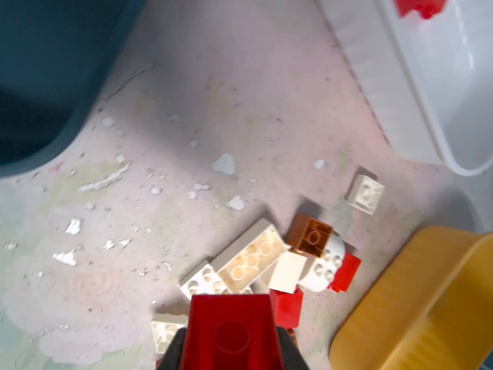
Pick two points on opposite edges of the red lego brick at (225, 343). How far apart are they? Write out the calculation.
Actual size: about 3.1 cm
Opposite edges: (184, 343), (279, 343)
Size in the image = 279 - 184 = 95 px
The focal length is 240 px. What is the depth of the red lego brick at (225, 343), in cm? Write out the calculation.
Distance = focal length * actual size / size in the image = 240 * 3.1 / 95 = 7.8 cm
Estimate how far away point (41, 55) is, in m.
0.153
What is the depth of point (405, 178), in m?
0.286
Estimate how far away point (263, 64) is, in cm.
20.3
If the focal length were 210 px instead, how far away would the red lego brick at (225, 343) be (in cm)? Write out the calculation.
Distance = focal length * actual size / size in the image = 210 * 3.1 / 95 = 6.9 cm
